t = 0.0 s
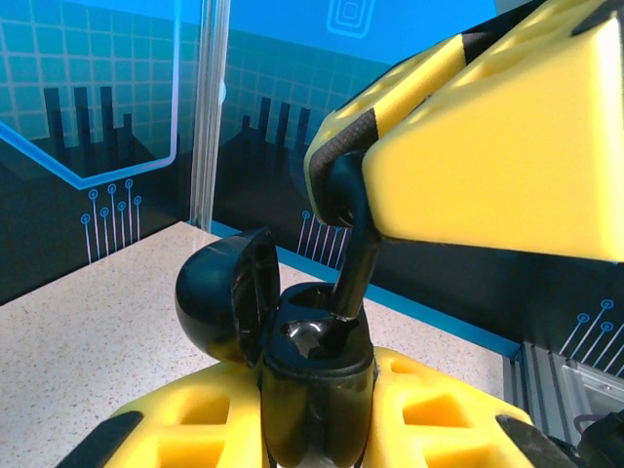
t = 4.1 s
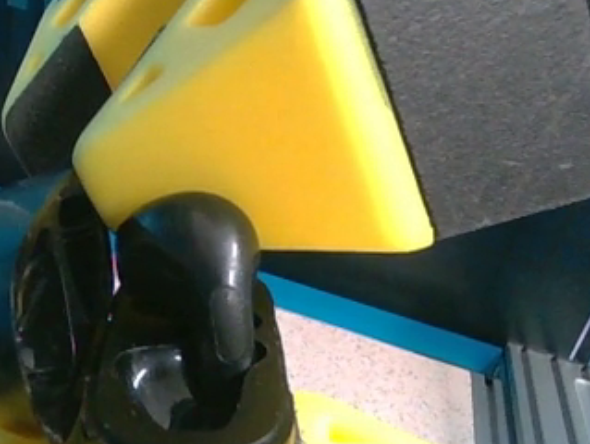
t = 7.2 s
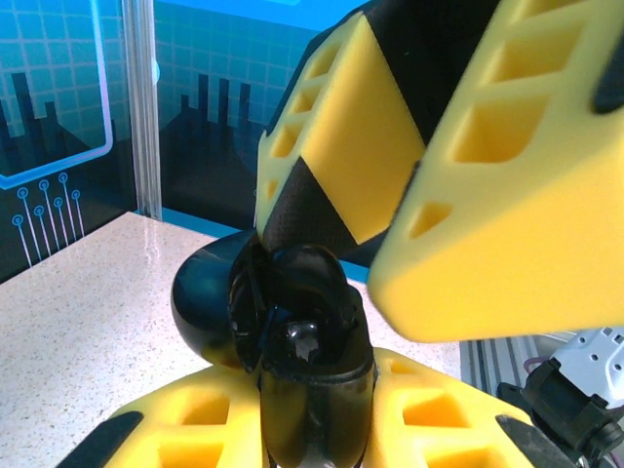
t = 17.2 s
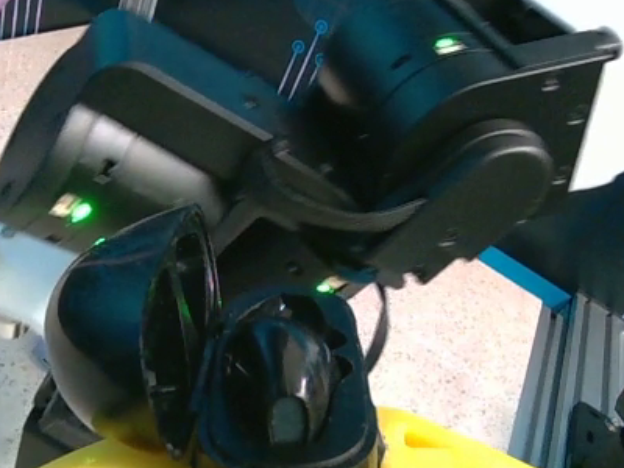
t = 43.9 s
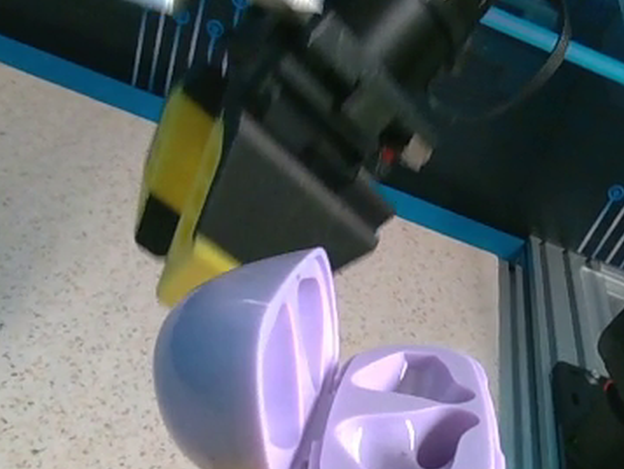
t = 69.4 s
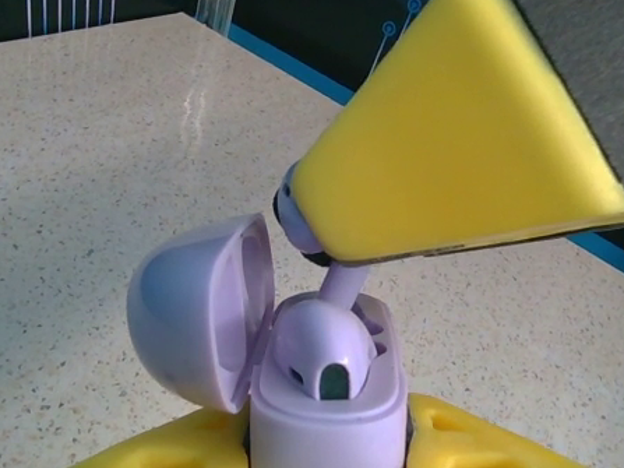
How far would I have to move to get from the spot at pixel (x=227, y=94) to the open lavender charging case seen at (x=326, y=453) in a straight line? about 58.8 cm
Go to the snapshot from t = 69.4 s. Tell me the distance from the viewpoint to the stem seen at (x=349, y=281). about 7.8 cm
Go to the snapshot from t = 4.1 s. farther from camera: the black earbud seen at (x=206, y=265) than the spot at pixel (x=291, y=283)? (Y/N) N
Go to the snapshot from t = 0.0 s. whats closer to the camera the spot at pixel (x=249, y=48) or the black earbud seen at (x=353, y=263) the black earbud seen at (x=353, y=263)
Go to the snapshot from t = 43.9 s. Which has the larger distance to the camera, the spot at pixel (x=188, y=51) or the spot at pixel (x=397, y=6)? the spot at pixel (x=188, y=51)
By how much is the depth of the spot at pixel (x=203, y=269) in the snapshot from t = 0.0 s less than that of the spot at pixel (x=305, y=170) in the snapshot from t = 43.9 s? 13.1 cm
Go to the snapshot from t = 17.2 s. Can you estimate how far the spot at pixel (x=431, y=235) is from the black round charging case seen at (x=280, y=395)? about 12.0 cm
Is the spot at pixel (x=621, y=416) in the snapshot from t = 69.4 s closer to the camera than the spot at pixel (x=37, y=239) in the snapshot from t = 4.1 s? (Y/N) N
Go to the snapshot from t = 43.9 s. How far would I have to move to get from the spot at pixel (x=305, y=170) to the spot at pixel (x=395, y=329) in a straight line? about 38.8 cm
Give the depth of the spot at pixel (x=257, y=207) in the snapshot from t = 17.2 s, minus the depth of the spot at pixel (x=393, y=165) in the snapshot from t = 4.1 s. 9.4 cm
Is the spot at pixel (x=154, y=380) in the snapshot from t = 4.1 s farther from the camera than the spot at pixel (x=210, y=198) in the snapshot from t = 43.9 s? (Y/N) N
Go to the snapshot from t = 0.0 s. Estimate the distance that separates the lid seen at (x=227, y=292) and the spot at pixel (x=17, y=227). about 61.7 cm
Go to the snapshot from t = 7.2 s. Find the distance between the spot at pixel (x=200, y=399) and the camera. about 6.7 cm
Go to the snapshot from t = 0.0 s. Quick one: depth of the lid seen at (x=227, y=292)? about 6.7 cm
